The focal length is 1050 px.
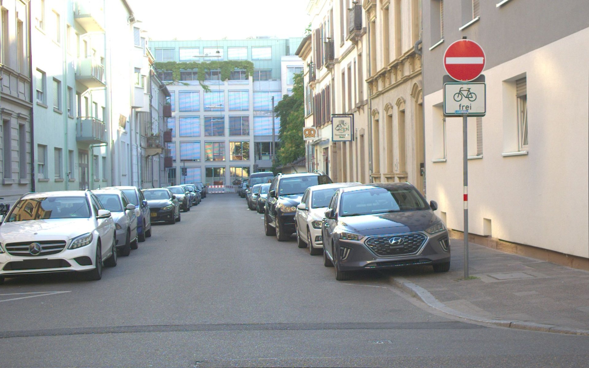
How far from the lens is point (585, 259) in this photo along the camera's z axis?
15522 millimetres

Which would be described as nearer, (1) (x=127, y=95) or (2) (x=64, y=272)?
(2) (x=64, y=272)

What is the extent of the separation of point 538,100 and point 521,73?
1.21 m

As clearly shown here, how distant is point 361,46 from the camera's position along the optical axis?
42313mm

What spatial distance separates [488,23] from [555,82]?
4.41m

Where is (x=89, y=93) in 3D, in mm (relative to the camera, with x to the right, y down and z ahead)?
(-9560, -4080, 49574)

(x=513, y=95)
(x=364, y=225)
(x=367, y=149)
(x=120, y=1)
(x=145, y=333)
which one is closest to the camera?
(x=145, y=333)

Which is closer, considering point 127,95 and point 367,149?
point 367,149

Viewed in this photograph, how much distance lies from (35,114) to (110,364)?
27872mm

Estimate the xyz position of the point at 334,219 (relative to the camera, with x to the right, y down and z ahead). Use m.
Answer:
(0.75, 0.69, 18.71)

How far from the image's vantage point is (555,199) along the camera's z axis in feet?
54.2

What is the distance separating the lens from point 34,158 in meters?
35.8

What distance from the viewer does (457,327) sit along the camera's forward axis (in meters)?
10.9

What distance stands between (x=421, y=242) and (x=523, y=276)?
62.0 inches

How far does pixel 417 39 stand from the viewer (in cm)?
2916

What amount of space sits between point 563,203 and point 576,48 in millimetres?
2417

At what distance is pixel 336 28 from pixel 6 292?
128ft

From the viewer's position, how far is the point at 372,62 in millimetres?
38273

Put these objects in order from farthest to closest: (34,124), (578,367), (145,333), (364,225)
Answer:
(34,124)
(364,225)
(145,333)
(578,367)

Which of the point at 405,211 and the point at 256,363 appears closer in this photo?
the point at 256,363

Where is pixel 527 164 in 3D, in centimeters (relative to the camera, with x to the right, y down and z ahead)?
(403, -26, 1805)

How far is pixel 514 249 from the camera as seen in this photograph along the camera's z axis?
63.7 ft

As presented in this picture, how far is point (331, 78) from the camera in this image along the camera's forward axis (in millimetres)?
56494
